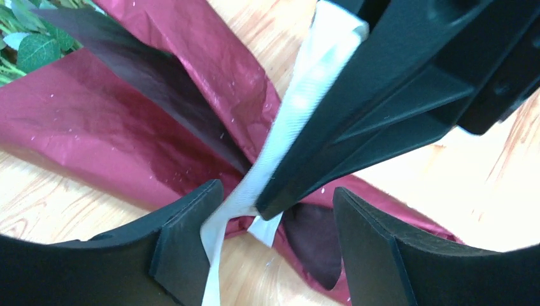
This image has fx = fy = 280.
fingertip-to-burgundy paper located at (79, 120) distance: 16.2 cm
L/R of the green leaf located at (40, 52) w.r.t. gripper: left
TCP advance needed to reach the green leaf located at (40, 52): 14.6 cm
